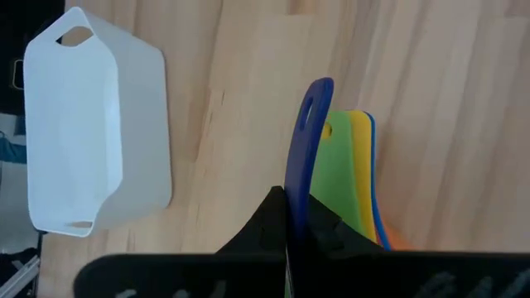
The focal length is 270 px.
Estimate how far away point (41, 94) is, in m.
0.294
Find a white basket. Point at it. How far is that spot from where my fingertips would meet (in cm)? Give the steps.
Where the fingertips would meet: at (288, 196), depth ≈ 10.9 cm
White basket: at (92, 124), depth ≈ 34.3 cm
Forward = object depth − fingertip depth = 34.3 − 10.9 = 23.4 cm
Right of the fingertips ≈ -22.9 cm
Down from the fingertips ≈ -5.2 cm
Total distance = √(forward² + right² + down²) = √(23.4² + (-22.9)² + (-5.2)²) = 33.2 cm
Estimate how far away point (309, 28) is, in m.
0.202
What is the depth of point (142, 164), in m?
0.251
